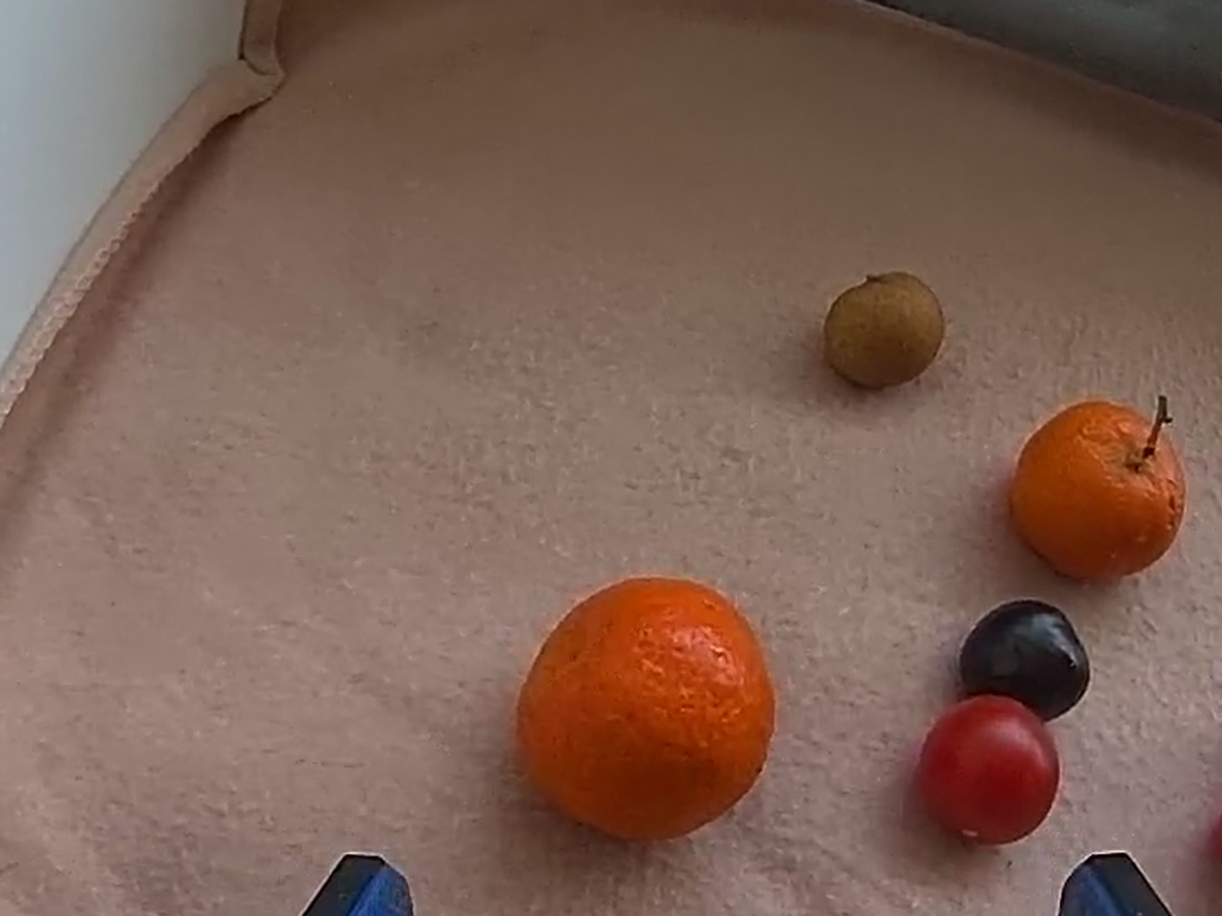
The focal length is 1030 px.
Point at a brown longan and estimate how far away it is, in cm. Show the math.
Pixel: (885, 331)
Opposite edges: (823, 336), (945, 327)
Span in the image = sqrt((945 - 823)^2 + (336 - 327)^2) = 122 px
Real span: about 2.7 cm
Depth = focal length * real span / span in the image = 1030 * 2.7 / 122 = 22.8 cm
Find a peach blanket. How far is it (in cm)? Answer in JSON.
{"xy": [425, 423], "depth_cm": 19.6}
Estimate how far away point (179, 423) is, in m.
0.18
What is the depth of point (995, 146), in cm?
27.8
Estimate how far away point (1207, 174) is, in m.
0.30
